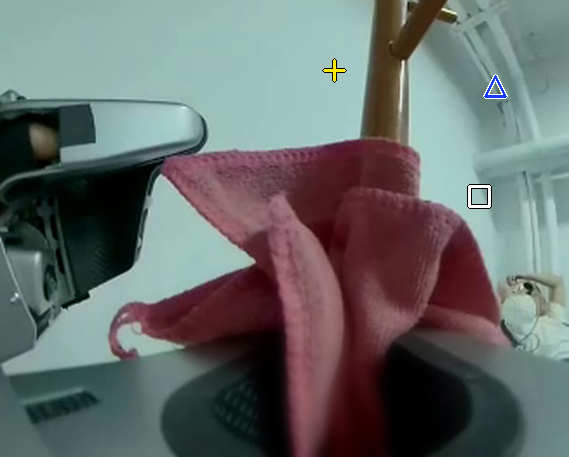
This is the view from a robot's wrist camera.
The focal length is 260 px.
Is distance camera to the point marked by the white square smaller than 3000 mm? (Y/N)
Y

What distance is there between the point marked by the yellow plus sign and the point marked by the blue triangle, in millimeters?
1542

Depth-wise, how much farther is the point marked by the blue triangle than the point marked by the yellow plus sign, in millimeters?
511

